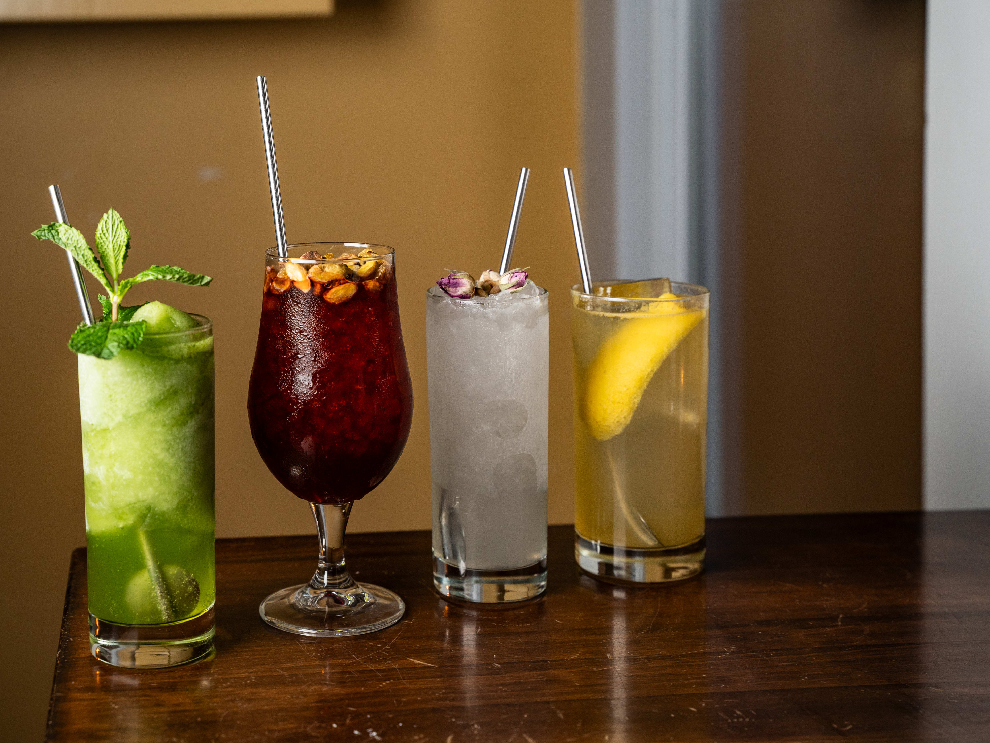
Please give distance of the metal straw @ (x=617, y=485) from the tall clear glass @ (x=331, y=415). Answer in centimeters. 15.9 cm
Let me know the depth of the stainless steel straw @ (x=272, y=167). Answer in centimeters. 74.0 cm
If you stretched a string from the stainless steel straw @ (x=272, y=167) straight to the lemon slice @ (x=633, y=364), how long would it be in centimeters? 20.0 cm
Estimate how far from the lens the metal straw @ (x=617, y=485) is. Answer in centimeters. 79.1 cm
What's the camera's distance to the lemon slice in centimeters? 77.6 cm
